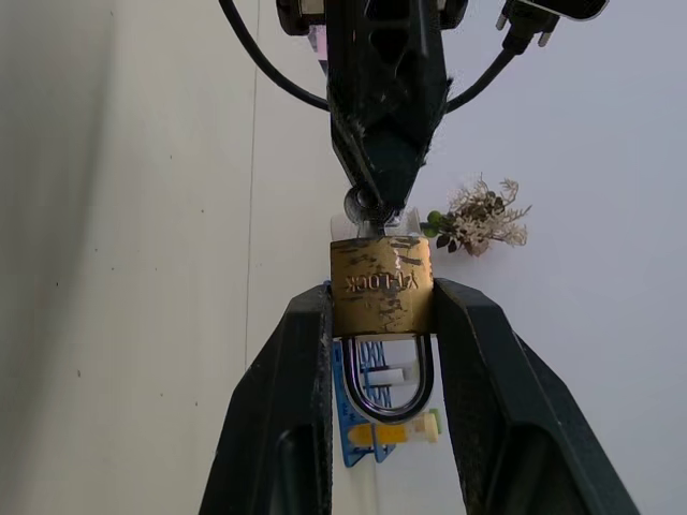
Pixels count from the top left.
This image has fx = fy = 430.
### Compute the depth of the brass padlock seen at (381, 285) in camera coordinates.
3.8 inches.

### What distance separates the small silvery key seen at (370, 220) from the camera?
4.1 inches.

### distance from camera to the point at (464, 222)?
28.2 inches.

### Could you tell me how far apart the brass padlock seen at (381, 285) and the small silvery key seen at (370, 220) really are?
0.7 inches.

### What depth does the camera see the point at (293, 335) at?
3.0 inches.

